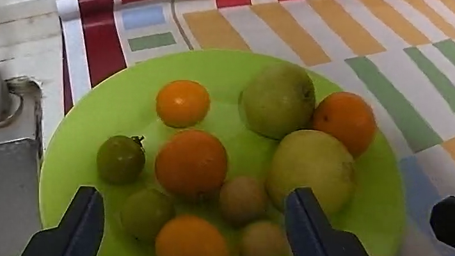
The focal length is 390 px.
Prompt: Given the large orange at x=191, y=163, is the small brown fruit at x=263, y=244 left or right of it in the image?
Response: Right

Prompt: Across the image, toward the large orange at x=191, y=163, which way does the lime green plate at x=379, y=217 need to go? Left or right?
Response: Left

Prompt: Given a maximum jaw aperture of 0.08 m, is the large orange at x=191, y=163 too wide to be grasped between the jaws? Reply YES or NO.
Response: NO

